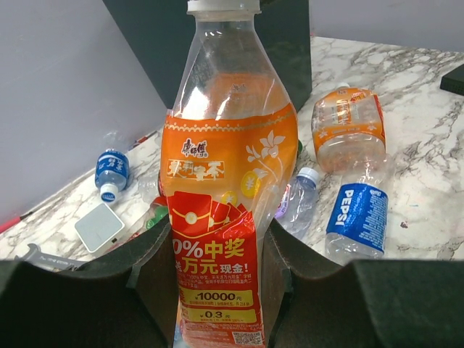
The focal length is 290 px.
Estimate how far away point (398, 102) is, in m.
0.54
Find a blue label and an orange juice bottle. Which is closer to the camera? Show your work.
Blue label: pixel (358, 217), depth ≈ 33.7 cm
Orange juice bottle: pixel (230, 133), depth ≈ 10.4 cm
Compare the depths: 10.4 < 33.7
Answer: orange juice bottle
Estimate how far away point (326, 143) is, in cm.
42.4
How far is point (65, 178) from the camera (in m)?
0.67
